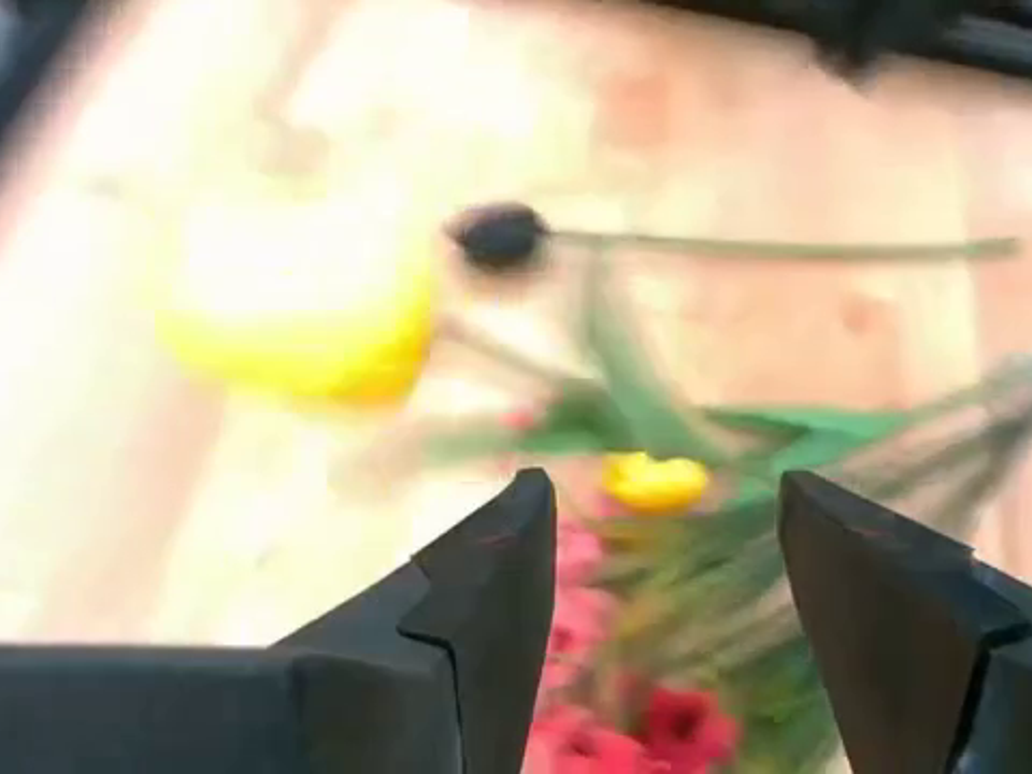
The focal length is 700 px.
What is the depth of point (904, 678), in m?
0.07
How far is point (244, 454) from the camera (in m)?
0.31
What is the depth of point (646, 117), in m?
0.42
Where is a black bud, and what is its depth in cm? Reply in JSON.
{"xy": [499, 233], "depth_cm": 33.9}
